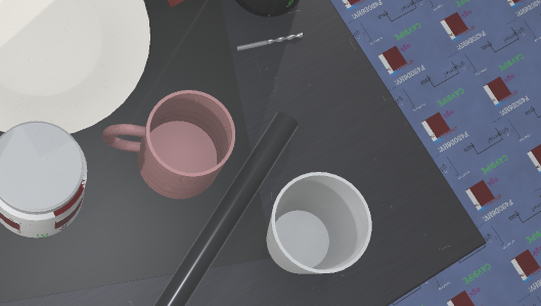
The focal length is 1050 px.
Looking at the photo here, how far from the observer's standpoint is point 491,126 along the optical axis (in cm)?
214.7

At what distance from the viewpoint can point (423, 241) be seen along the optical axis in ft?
3.43

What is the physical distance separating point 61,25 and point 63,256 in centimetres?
22.8

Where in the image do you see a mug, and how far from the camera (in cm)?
(180, 143), 101.5 cm

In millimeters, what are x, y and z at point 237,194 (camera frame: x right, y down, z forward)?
(-31, 40, 992)

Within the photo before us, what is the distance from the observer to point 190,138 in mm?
1018

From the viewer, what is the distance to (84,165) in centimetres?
90.6

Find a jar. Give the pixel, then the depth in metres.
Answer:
[36,179], 0.876 metres

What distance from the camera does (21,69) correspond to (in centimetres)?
100.2

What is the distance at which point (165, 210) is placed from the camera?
1.00 meters

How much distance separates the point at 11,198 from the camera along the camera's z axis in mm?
867

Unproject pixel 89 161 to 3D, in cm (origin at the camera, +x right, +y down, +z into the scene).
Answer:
(-17.2, 0.8, 99.5)

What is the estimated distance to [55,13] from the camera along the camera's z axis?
3.358ft
